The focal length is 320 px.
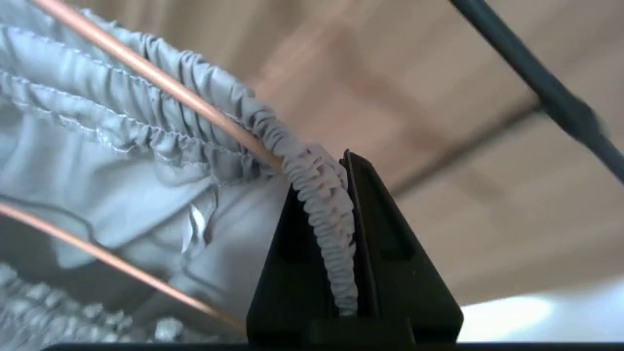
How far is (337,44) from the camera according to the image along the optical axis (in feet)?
2.060

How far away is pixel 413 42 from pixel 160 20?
532mm

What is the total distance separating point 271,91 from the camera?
0.751m

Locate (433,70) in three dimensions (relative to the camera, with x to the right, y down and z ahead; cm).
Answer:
(24.7, -21.2, 62.3)

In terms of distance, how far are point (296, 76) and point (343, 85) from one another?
0.351 ft

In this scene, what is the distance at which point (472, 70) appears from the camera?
609mm

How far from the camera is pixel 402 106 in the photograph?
707 millimetres

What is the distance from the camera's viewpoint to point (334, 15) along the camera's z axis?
58.5 cm

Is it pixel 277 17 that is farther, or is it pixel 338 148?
pixel 338 148

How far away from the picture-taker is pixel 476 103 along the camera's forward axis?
0.675 metres

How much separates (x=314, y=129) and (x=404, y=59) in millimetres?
281

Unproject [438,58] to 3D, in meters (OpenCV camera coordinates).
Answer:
(0.249, -0.230, 0.603)

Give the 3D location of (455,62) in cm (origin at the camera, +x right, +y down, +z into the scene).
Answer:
(28.1, -21.9, 60.0)

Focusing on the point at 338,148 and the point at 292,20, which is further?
the point at 338,148

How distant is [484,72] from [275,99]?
1.489 ft

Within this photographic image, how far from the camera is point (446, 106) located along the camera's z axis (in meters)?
0.689

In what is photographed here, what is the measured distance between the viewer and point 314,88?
0.719m

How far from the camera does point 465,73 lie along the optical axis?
2.022ft

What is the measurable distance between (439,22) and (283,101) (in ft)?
1.236

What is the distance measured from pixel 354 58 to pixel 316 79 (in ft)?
0.326
